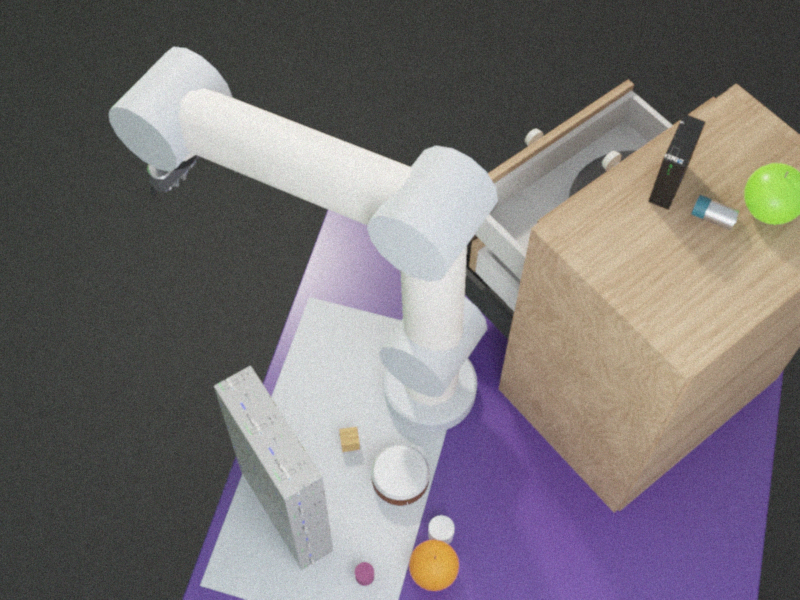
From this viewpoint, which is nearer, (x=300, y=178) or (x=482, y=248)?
(x=300, y=178)

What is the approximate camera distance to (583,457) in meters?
1.58

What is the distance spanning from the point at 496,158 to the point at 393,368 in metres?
1.31

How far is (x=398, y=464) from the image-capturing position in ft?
5.26

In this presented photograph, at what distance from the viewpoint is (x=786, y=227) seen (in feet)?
4.32

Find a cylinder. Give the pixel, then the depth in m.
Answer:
(441, 529), 1.559 m

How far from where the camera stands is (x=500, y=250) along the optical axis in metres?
1.48

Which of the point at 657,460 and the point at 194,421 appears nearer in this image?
the point at 657,460

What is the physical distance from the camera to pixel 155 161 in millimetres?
1425

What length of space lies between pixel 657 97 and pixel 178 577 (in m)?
1.69

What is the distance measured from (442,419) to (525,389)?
5.19 inches

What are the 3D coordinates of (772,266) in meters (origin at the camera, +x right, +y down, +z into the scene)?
(0.437, -0.039, 1.289)

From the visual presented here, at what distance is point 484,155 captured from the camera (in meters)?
2.77

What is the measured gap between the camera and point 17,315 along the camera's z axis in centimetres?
252.7

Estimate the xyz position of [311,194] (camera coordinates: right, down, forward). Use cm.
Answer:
(-10.6, -12.7, 132.1)

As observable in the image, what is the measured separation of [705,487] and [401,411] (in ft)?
1.52

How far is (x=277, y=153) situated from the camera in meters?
1.32

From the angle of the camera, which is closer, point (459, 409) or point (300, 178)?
point (300, 178)
